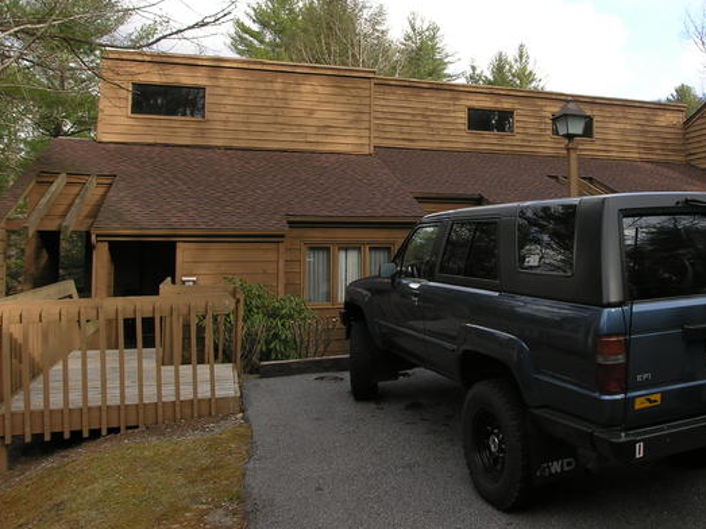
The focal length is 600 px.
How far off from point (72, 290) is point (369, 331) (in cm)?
604

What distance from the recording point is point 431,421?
5.88 meters

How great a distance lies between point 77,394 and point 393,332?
3.37 metres

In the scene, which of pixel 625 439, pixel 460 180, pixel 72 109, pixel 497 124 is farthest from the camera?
pixel 72 109

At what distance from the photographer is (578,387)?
10.2ft

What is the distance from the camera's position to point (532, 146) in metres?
17.4

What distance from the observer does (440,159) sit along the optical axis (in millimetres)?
16037

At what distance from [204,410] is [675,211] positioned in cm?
496

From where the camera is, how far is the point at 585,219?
322 cm

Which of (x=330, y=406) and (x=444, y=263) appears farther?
(x=330, y=406)

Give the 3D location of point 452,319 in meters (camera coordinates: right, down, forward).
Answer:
(0.76, 0.40, 4.52)

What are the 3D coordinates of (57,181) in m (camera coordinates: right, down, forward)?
(-5.30, -1.59, 11.77)

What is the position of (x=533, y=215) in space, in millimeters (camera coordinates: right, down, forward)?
(1179, -323, 3782)

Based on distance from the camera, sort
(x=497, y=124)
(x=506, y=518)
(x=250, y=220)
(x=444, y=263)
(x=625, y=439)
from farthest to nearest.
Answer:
(x=497, y=124), (x=250, y=220), (x=444, y=263), (x=506, y=518), (x=625, y=439)

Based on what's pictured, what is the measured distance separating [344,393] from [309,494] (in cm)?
275

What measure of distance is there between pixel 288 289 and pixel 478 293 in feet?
27.3

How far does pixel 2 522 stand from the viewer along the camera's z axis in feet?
16.6

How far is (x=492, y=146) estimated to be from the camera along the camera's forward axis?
56.2ft

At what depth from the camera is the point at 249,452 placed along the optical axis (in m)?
5.38

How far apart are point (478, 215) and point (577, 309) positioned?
60.3 inches

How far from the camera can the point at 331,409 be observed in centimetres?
653

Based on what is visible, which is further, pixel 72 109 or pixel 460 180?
pixel 72 109

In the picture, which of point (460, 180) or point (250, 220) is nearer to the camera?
point (250, 220)
